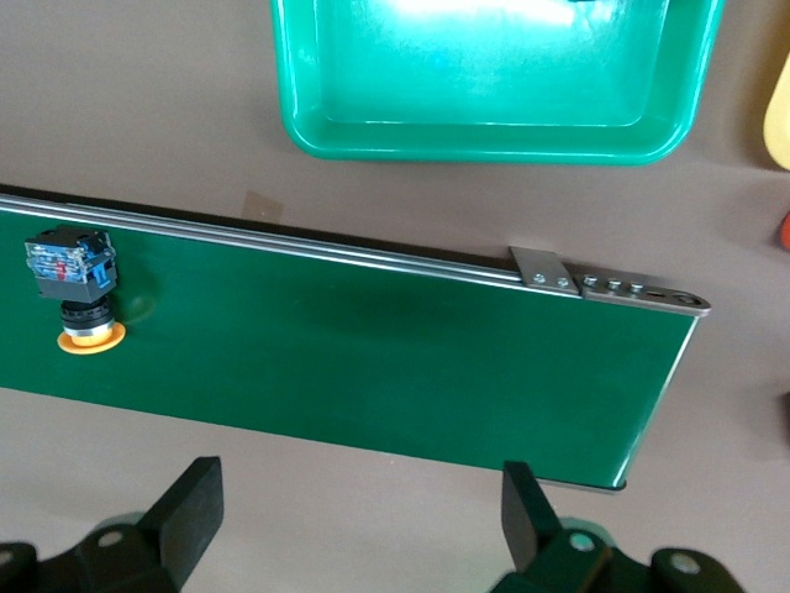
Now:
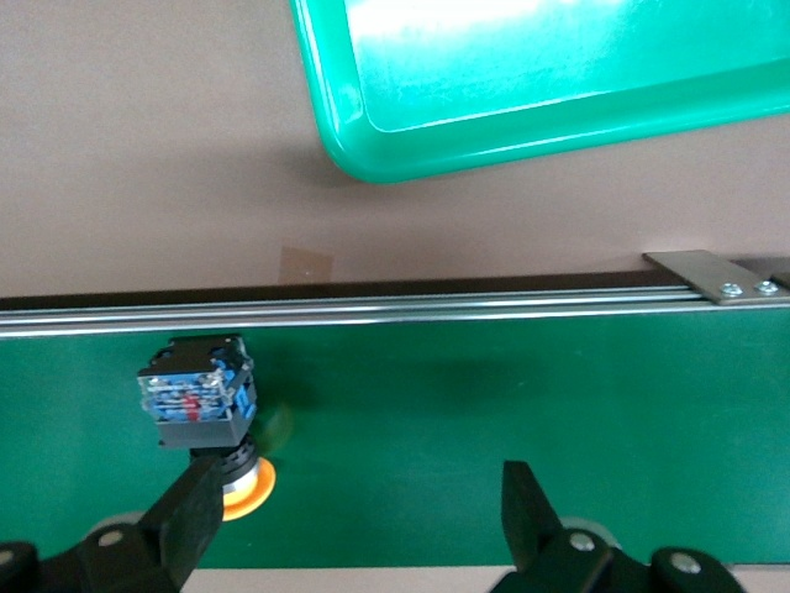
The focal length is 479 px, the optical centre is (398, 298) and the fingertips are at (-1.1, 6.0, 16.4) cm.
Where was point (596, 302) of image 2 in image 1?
[446, 269]
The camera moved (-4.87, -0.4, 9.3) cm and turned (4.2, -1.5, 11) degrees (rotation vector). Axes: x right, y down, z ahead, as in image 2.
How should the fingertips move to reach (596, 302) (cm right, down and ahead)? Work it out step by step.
In image 1: (446, 269)
Lens distortion: small
Without the rotation = (446, 269) rotated by (-4.2, 1.5, -11) degrees = (455, 294)
Shift in x = 455 - 596 = -141 px
Pixels from centre = 455 - 398 = 57 px
Depth = (focal length * move right - pixels from centre * move ahead) / shift = (479 * (-4.87) - 57 * 9.3) / (-141) = (-2332.73 - 530.1) / (-141) = -2862.83 / (-141) = 20.3 cm
Right of the camera = (x - centre x) * depth / focal length = (596 - 398) * 20.3 / 479 = 8.4 cm
Down from the camera = (y - centre y) * depth / focal length = (302 - 298) * 20.3 / 479 = 0.2 cm
From the fingertips = (right, down, depth) - fingertips = (8.4, 0.2, 20.3) - (-1.1, 6.0, 16.4) = (9.5, -5.8, 3.9) cm
Between the fingers? no
